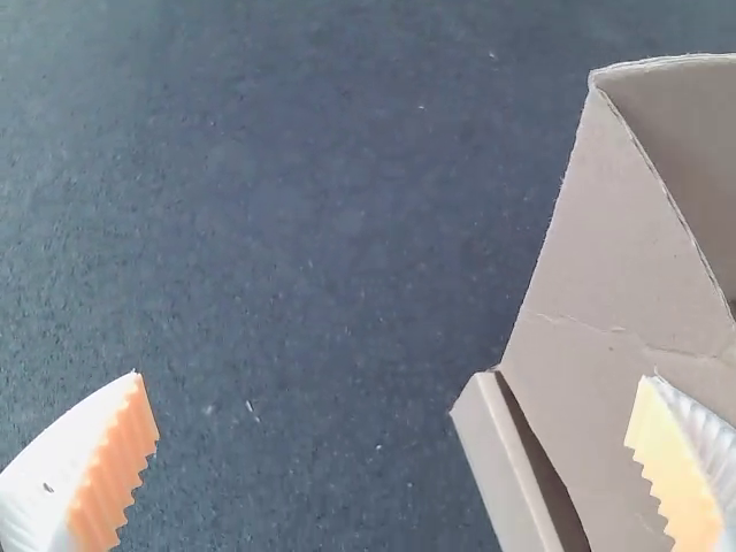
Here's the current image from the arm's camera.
[INFO] camera range to the point at x=207, y=442: 10.7 inches
[INFO] lens-to-point at x=62, y=68 distance: 13.9 inches
[INFO] closer: the point at x=297, y=466 or the point at x=281, y=224: The point at x=297, y=466
[INFO] far object the point at x=214, y=426 vs the point at x=549, y=182: The point at x=549, y=182
